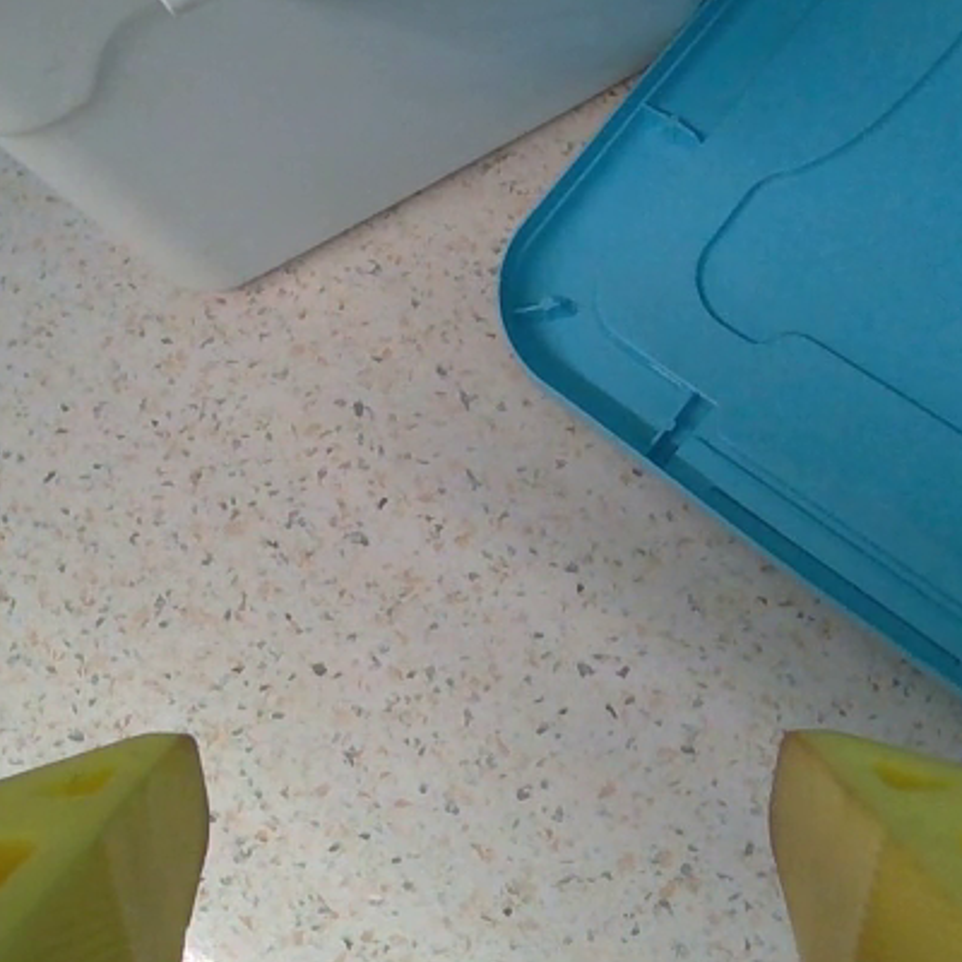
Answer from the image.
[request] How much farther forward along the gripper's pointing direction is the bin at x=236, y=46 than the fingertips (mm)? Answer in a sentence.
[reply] In the gripper's forward direction, the gap from the tips to the bin at x=236, y=46 measures 144 millimeters.
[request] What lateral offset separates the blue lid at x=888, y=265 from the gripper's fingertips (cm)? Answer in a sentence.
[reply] The side-to-side move that centers the gripper on the blue lid at x=888, y=265 is 11.3 centimeters to the right.
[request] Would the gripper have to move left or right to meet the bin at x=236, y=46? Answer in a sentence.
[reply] To bring the tool in line with the bin at x=236, y=46, nudge it left.
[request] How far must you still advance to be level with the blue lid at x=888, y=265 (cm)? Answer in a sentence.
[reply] The approach-axis offset between the TCP and the blue lid at x=888, y=265 is 18.5 centimeters.
